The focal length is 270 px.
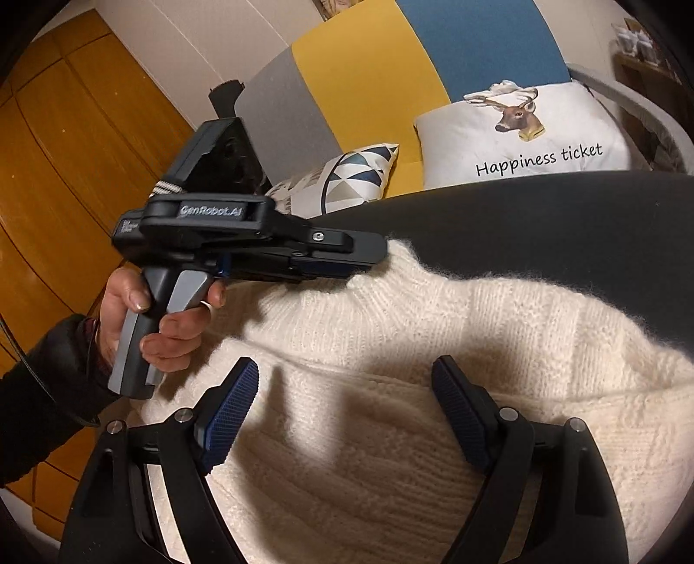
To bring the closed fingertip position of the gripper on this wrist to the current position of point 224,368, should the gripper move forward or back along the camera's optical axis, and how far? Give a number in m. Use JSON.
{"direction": "forward", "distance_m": 0.044}

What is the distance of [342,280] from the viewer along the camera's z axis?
0.172m

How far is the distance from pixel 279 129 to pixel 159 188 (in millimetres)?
862

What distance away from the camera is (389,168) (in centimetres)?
66.9

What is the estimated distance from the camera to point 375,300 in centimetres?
15.3

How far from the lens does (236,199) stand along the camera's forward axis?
10.4 centimetres

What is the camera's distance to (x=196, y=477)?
45 mm

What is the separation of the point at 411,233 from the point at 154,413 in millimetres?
279

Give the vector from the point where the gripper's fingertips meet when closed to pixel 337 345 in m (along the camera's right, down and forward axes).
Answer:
(-0.004, -0.005, 0.023)

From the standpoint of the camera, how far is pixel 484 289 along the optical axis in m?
0.118

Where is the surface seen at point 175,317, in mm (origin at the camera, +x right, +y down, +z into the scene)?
(-99, 16, 137)

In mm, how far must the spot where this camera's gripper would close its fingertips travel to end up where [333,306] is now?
47

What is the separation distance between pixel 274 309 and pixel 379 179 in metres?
0.529

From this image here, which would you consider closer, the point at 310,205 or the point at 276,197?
the point at 310,205

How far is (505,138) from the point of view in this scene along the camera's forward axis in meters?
0.372

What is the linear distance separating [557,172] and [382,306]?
0.459m

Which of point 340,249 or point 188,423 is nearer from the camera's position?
point 188,423

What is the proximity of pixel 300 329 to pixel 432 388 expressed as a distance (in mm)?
95

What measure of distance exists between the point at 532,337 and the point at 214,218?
145 mm

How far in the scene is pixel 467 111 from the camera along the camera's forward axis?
43.4cm

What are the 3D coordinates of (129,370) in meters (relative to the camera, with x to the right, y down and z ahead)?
(-0.138, 0.052, 0.128)

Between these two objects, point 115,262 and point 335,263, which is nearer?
point 335,263

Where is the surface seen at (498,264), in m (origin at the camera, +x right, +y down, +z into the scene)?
(0.094, -0.015, 0.143)

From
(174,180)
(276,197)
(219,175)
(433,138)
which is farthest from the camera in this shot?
(276,197)

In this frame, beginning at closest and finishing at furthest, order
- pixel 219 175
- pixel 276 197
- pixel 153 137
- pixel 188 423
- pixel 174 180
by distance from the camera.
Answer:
pixel 188 423
pixel 174 180
pixel 219 175
pixel 276 197
pixel 153 137

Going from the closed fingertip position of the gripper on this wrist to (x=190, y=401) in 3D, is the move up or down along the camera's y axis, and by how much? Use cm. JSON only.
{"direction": "down", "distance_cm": 4.9}

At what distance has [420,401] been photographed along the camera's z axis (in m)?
0.105
